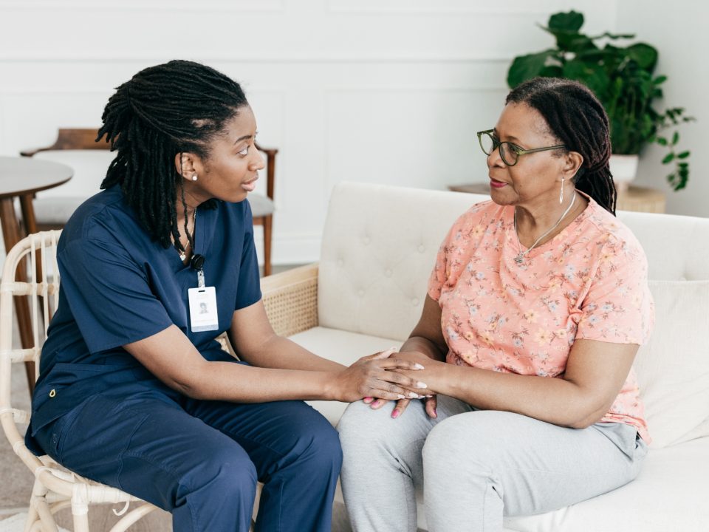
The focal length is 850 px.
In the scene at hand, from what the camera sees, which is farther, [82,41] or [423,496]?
[82,41]

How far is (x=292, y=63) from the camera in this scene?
428 cm

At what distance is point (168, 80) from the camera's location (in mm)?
1510

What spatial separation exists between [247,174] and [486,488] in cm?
71

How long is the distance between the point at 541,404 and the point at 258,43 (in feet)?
10.3

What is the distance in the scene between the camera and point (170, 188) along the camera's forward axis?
155cm

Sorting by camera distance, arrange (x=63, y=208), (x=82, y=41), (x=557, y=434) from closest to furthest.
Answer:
(x=557, y=434) → (x=63, y=208) → (x=82, y=41)

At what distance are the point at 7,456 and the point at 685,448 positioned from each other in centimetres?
185

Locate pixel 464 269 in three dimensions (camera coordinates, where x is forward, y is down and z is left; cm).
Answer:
(171, 1, -22)

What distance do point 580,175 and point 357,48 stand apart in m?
2.92

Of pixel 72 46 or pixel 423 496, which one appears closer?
pixel 423 496

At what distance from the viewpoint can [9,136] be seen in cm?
402

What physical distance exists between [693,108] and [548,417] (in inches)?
118

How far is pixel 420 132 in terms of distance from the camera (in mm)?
4527

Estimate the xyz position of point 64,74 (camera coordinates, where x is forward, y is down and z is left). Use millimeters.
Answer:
(4039, -916, 1385)

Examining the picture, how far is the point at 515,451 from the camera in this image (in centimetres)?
145

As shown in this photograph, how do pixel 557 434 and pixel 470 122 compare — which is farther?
pixel 470 122

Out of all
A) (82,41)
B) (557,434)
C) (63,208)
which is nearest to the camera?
(557,434)

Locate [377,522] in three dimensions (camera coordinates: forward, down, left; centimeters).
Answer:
(154, 47, -4)

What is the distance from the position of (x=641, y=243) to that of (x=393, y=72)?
271cm

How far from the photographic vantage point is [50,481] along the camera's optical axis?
58.7 inches

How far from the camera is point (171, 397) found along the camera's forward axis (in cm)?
161

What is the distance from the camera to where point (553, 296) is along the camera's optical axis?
5.05 ft
